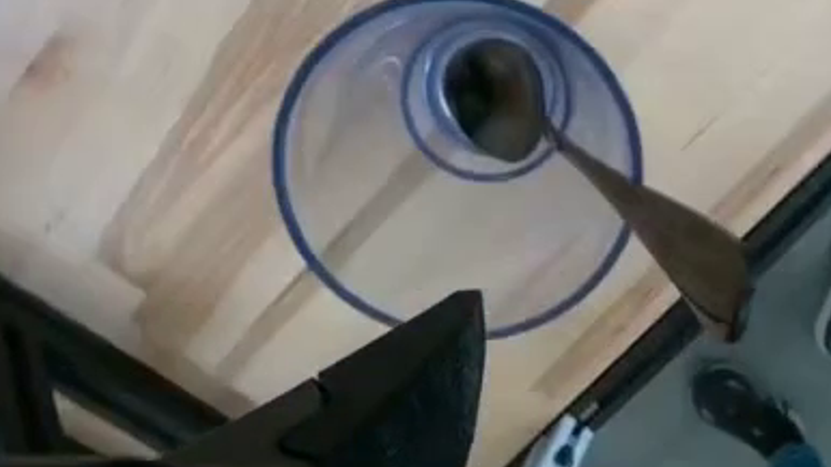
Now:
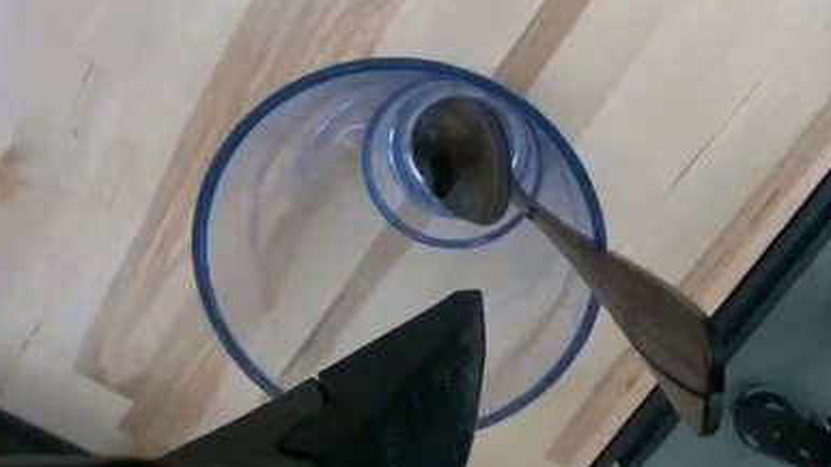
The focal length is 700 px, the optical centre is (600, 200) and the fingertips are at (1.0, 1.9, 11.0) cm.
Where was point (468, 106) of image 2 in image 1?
[504, 49]
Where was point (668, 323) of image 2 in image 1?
[705, 253]
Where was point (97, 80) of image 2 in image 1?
out of view
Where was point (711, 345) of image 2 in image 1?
[747, 266]
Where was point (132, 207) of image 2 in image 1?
[167, 107]
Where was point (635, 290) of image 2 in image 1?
[673, 221]
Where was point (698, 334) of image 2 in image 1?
[736, 262]
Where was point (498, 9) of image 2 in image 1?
out of view
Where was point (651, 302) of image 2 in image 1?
[689, 233]
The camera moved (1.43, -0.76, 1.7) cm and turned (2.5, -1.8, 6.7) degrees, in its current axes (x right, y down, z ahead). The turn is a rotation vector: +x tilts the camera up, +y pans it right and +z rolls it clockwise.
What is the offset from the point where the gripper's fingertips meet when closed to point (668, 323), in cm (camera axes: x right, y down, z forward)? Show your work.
In image 1: (705, 253)
Lens distortion: small
With the camera's turn undone = (705, 253) rotated by (-2.5, 1.8, -6.7) degrees = (735, 270)
Shift in x = 735 - 668 = 67 px
Pixels from centre = 735 - 600 = 135 px
Depth = (focal length · move right - pixels from centre · move ahead) / shift = (700 · 1.43 - 135 · 1.7) / 67 = (1001 - 229.5) / 67 = 771.5 / 67 = 11.5 cm
Right of the camera = (x - centre x) · depth / focal length = (668 - 600) · 11.5 / 700 = 1.1 cm
Down from the camera = (y - centre y) · depth / focal length = (323 - 200) · 11.5 / 700 = 2.0 cm
Offset = (right, down, depth) - fingertips = (1.1, 2.0, 11.5) - (1.0, 1.9, 11.0) = (0.1, 0.1, 0.5) cm
Would closing now pinch that exact spot? yes
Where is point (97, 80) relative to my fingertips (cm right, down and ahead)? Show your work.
In image 1: out of view, so can't triangulate
Depth by eye ≈ 26.6 cm
Right of the camera ≈ -19.4 cm
Down from the camera ≈ -4.6 cm
Offset = (right, down, depth) - fingertips = (-19.4, -4.6, 26.6) - (1.0, 1.9, 11.0) = (-20.4, -6.5, 15.6) cm
Would closing now pinch that exact spot? no
